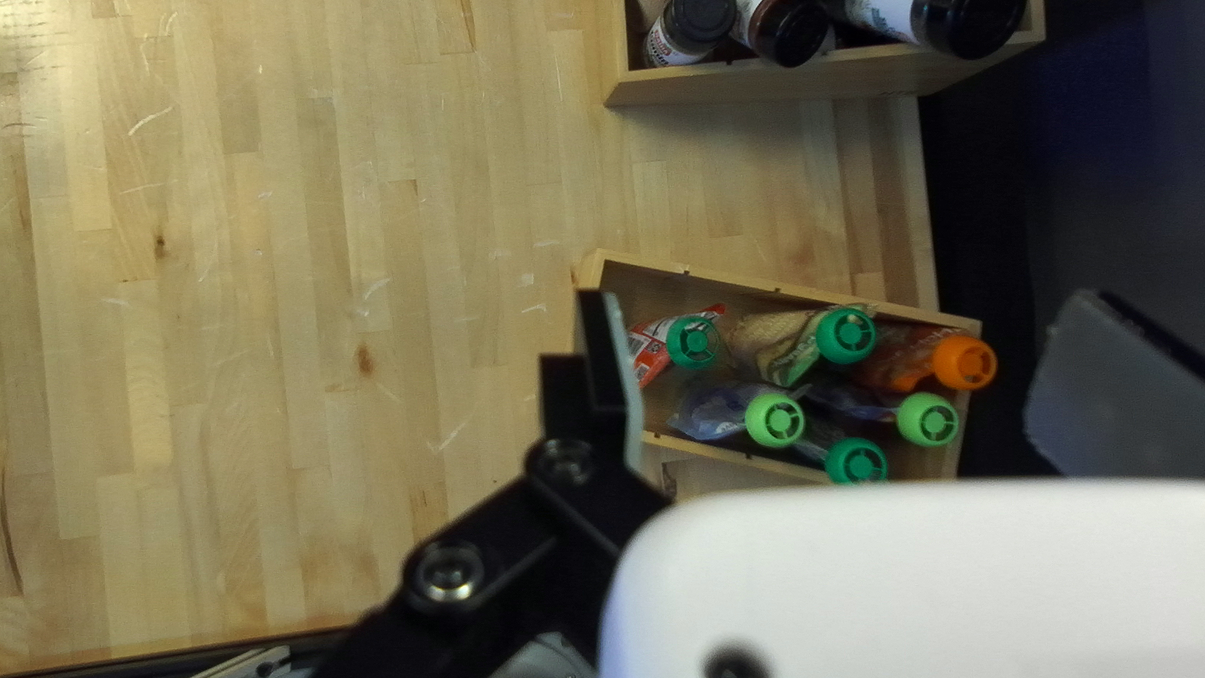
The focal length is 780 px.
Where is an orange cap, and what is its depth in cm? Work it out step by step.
Location: (964, 359)
Edges: (964, 334), (964, 389)
Size in pixels = 389 - 334 = 55 px
Real size: about 3.2 cm
Depth = focal length * real size / size in pixels = 780 * 3.2 / 55 = 45.4 cm
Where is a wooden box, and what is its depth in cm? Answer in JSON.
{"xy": [664, 289], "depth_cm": 60.3}
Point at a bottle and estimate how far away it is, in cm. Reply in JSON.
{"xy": [940, 1], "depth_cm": 45.4}
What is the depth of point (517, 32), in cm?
60.5
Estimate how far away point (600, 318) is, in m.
0.153
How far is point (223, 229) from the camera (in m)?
0.583
